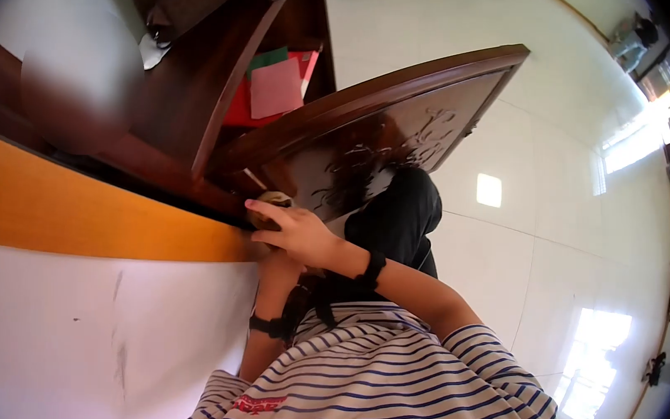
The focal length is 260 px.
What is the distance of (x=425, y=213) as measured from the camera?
52.9 centimetres

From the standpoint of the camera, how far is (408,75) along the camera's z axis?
0.32 m

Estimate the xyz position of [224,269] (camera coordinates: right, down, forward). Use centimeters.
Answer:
(-19.1, 10.4, 40.6)

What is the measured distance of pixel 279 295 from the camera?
0.41 metres

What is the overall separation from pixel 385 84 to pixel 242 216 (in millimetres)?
312

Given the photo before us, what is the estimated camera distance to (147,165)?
0.19 meters

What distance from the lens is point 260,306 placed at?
410 millimetres

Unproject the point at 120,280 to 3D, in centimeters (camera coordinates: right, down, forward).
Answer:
(-21.0, 6.9, 17.8)

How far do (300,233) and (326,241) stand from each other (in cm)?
4.2

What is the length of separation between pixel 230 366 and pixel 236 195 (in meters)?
0.40

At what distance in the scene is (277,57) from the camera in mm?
721

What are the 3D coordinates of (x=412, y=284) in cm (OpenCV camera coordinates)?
(11.2, 10.7, 34.4)

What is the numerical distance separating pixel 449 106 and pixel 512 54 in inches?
7.42

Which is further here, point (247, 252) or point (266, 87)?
point (266, 87)

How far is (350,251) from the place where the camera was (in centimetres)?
38.5

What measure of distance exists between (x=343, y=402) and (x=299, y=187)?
1.541 feet

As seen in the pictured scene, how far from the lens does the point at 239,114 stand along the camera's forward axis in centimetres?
73.1

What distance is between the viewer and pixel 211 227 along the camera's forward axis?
34.1 cm

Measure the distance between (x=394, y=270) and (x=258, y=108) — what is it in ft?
1.93
